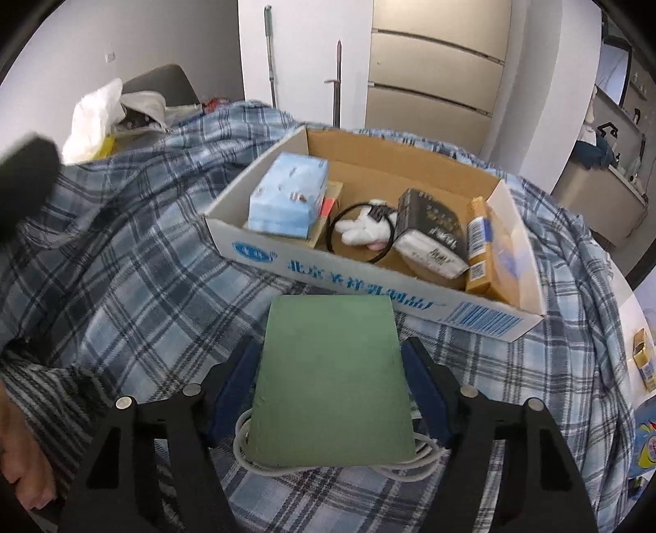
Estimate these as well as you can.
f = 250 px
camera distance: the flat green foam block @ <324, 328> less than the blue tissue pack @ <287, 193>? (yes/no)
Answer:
yes
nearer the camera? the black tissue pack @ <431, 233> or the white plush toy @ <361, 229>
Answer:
the black tissue pack
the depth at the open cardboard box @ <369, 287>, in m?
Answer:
around 0.151 m
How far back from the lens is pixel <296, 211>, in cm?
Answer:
around 15.3 cm
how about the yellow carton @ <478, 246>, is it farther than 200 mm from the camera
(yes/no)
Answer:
no
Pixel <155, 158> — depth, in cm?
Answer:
around 24.9 cm
